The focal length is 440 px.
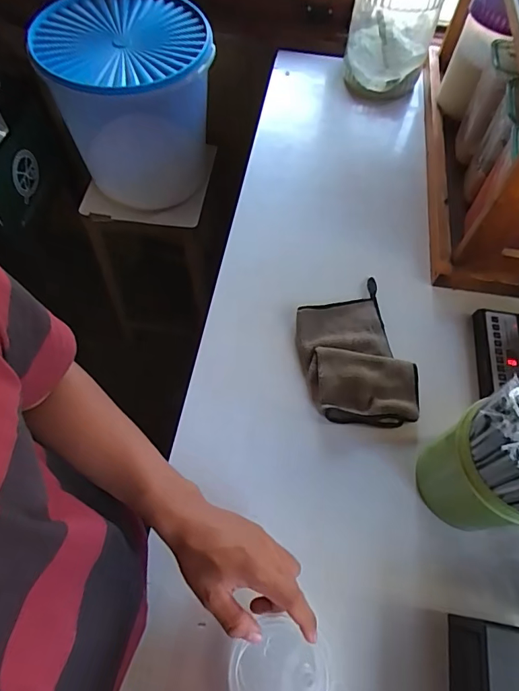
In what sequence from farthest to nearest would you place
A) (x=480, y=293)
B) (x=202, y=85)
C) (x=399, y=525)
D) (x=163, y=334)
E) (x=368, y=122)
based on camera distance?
(x=163, y=334) → (x=202, y=85) → (x=368, y=122) → (x=480, y=293) → (x=399, y=525)

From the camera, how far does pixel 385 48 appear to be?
78.4 cm

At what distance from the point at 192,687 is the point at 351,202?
687mm

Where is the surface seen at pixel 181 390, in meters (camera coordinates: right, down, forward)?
(-0.273, 0.156, 1.545)

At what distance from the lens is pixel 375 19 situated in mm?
770

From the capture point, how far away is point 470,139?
70.7 cm

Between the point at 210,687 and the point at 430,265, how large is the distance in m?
0.586

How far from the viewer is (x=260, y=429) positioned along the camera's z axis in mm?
577

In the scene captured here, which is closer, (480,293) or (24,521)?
(24,521)

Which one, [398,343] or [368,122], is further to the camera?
[368,122]

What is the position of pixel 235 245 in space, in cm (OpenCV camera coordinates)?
(-3.6, -15.3, 66.9)

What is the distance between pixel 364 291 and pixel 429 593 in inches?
15.18

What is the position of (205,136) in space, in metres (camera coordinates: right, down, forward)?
(-0.133, -0.518, 1.082)

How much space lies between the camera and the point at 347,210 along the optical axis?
0.731 m

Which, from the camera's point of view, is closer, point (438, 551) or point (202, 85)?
point (438, 551)

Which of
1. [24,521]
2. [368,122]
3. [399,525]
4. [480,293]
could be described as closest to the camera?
[24,521]

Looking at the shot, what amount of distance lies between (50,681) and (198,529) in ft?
0.487

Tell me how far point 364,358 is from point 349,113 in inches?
21.51

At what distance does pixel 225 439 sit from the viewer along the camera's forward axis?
1.926ft

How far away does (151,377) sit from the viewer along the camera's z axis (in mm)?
1510

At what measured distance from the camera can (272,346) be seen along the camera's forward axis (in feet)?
1.985

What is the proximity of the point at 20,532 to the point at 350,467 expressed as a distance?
1.213ft

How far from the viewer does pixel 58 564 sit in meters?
0.335
